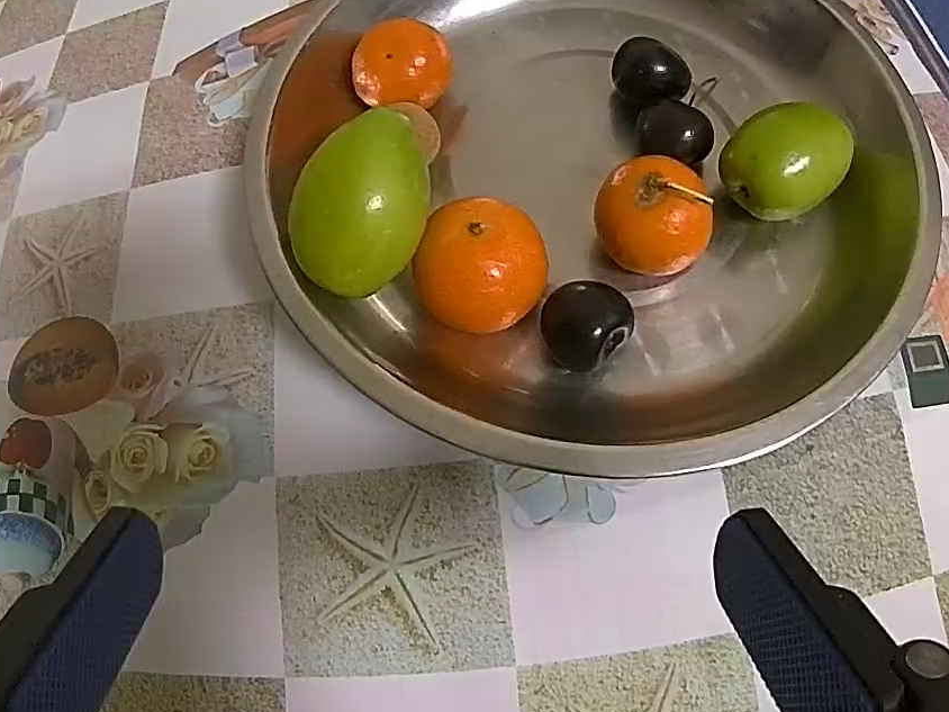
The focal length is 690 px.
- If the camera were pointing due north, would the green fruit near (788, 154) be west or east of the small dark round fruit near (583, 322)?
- East.
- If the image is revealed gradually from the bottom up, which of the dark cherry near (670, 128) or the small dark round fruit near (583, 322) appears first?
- The small dark round fruit.
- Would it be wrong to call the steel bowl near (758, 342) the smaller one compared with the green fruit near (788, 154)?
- Yes.
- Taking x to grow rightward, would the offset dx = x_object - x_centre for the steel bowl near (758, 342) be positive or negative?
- Positive.
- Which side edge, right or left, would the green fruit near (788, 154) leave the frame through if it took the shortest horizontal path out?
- Right.
